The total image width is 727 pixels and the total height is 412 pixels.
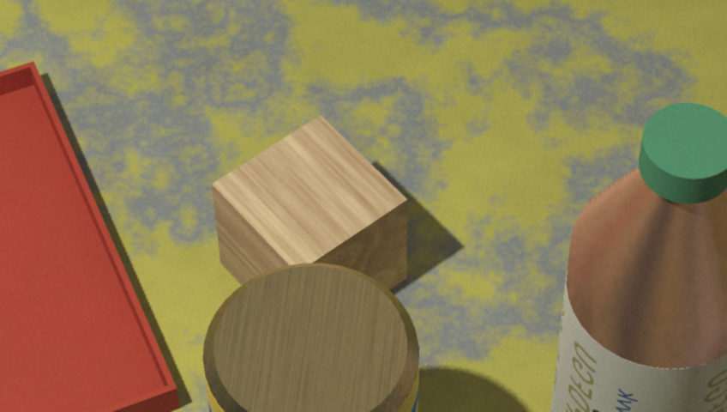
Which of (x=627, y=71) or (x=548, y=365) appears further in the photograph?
(x=627, y=71)

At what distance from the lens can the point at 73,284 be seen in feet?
2.890

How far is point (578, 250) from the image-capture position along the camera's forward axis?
2.353 ft

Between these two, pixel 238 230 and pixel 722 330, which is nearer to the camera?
pixel 722 330

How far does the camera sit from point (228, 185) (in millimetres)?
845

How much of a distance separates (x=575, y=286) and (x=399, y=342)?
6.4 centimetres

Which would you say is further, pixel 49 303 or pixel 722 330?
pixel 49 303

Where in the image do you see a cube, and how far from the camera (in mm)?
(310, 209), 838 mm

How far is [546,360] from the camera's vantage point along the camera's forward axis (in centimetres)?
86.1

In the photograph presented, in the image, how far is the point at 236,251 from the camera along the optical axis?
2.839 ft

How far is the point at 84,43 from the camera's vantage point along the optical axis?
3.152ft

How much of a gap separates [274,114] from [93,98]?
8.0 cm

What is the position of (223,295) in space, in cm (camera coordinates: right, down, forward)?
(-5.7, 3.6, 88.0)

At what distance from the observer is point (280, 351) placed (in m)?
0.734

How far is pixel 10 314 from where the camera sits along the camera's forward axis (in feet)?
2.862

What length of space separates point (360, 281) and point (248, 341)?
0.045 meters

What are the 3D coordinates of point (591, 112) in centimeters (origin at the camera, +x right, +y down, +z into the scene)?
(9.8, -4.0, 93.5)

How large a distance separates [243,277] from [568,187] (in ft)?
0.473
